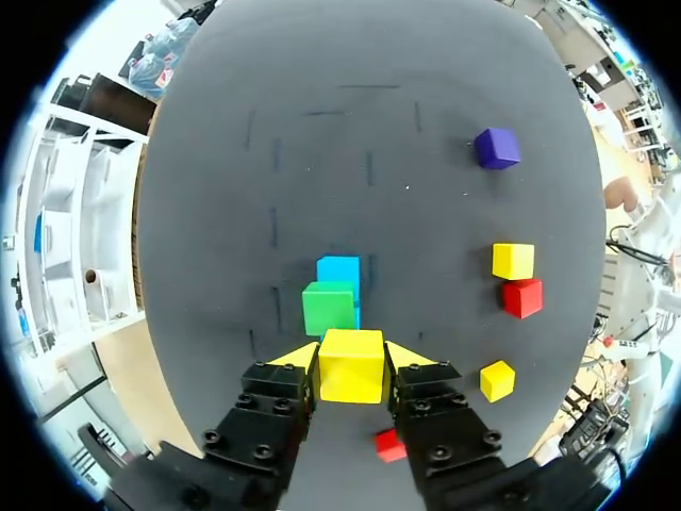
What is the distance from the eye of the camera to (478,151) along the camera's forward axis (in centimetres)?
17.1

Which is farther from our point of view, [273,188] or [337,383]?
[273,188]

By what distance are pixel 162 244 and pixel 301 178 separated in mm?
187

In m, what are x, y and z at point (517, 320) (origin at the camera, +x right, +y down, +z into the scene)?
(0.181, 0.066, 0.188)

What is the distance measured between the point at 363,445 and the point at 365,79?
1.366ft

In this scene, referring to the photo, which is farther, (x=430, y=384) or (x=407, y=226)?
(x=407, y=226)

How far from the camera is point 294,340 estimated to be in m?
0.198

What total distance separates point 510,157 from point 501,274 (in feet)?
0.344

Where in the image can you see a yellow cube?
(351,365)

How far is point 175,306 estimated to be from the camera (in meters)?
0.201

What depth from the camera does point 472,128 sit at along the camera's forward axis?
0.559 ft

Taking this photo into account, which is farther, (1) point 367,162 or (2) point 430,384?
(1) point 367,162

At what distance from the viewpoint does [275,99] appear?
0.175 m

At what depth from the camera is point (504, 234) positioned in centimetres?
18.0

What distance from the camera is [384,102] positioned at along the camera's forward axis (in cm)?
17.2

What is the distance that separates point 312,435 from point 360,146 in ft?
1.063

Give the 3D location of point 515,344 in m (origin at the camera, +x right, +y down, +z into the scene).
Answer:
(0.187, 0.095, 0.190)

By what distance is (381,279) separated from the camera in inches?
7.44
